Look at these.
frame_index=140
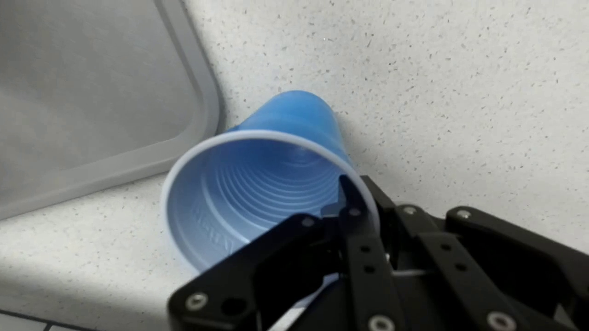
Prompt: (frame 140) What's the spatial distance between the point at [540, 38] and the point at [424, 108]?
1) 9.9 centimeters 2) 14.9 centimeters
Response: 1)

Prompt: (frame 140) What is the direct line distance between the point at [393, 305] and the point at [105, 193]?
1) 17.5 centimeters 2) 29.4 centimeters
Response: 2)

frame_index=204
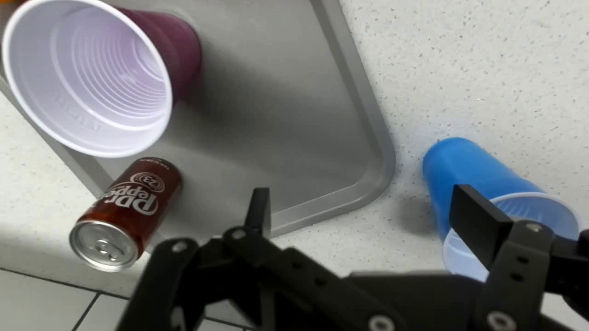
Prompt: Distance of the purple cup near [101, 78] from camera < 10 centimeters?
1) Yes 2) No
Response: 2)

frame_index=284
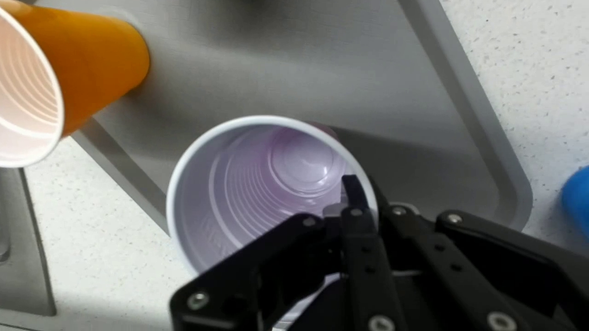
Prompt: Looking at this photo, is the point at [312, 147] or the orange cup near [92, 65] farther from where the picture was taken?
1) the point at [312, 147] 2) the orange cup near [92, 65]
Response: 1)

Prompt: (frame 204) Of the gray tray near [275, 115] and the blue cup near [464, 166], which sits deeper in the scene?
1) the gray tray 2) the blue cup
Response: 1)

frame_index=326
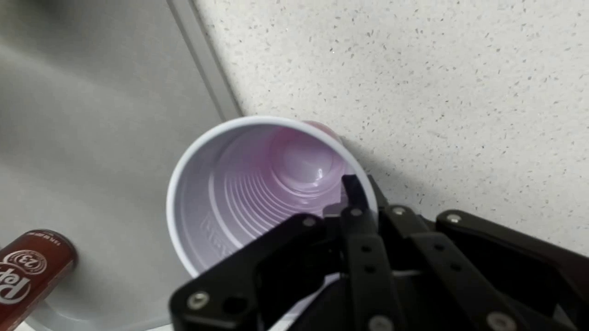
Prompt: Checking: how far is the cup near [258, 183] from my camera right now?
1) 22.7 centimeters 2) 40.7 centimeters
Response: 1)

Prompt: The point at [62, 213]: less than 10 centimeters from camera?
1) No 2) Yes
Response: 1)

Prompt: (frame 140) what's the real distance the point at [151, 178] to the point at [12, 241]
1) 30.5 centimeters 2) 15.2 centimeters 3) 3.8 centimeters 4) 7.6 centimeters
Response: 2)

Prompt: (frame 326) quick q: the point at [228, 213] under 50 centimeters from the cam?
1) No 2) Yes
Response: 2)

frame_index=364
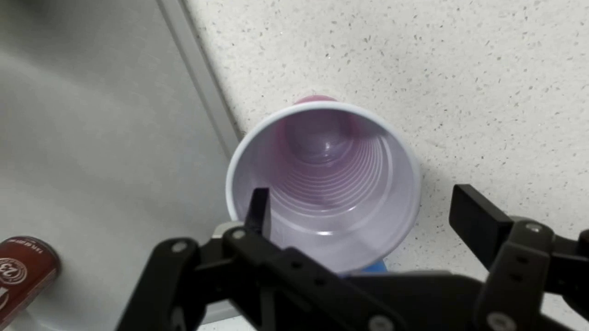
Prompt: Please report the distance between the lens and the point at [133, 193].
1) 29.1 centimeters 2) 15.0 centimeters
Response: 1)

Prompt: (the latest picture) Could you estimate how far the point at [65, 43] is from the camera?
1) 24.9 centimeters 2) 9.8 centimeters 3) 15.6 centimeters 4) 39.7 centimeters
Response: 1)

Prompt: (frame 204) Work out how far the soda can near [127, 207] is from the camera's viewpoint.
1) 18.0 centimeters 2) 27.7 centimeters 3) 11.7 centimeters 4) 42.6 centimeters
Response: 2)

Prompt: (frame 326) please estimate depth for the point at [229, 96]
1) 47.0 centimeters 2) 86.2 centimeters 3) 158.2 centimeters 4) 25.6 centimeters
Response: 4)

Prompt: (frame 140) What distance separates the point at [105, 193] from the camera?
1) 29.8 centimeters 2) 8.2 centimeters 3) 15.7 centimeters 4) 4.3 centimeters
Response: 1)

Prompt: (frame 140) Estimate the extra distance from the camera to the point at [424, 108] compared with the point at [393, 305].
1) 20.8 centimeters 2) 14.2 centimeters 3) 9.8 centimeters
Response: 1)

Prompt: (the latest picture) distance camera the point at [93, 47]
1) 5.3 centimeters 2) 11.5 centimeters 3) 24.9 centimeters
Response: 3)

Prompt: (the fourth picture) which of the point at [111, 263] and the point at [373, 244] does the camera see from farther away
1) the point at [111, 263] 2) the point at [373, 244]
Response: 1)

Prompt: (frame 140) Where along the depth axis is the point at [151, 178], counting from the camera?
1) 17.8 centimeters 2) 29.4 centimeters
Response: 2)

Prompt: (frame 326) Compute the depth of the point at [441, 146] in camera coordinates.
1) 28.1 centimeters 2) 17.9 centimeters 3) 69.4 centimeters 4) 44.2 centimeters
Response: 1)

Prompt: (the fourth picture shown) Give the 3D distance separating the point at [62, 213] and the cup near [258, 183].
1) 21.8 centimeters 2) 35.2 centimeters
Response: 1)

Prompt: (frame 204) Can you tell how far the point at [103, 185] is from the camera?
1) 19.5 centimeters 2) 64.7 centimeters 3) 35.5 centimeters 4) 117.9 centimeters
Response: 3)

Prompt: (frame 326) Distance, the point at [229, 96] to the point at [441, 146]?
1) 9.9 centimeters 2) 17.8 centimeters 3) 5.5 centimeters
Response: 2)

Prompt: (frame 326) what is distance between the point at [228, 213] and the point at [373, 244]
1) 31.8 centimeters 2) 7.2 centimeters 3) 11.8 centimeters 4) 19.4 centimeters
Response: 3)

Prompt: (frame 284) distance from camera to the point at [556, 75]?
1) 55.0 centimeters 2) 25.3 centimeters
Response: 2)

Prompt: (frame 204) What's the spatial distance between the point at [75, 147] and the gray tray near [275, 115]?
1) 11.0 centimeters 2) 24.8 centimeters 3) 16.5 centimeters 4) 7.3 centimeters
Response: 3)

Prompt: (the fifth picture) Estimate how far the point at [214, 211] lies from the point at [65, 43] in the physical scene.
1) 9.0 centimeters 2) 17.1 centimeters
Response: 2)

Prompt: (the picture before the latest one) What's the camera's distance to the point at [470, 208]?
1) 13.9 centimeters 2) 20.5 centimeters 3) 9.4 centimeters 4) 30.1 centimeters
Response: 4)

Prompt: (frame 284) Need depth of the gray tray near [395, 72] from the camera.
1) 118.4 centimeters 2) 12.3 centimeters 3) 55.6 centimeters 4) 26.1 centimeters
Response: 4)

